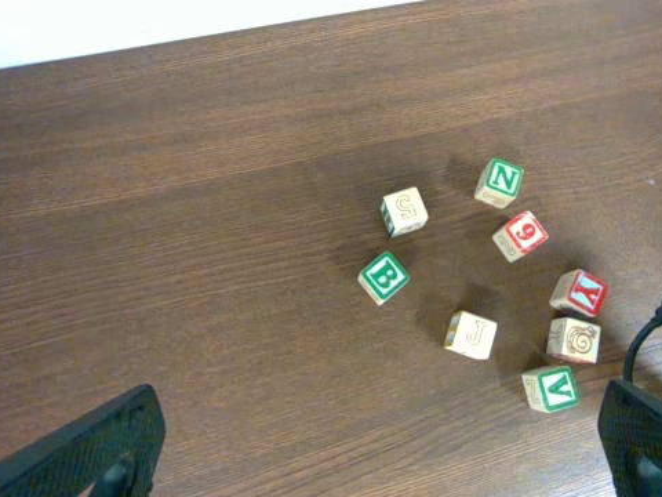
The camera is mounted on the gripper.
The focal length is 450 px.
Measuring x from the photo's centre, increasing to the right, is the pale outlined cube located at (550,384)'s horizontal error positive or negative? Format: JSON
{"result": "positive"}
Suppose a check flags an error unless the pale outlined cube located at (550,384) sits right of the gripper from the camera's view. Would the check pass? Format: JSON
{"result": "yes"}
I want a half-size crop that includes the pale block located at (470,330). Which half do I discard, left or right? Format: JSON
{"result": "left"}
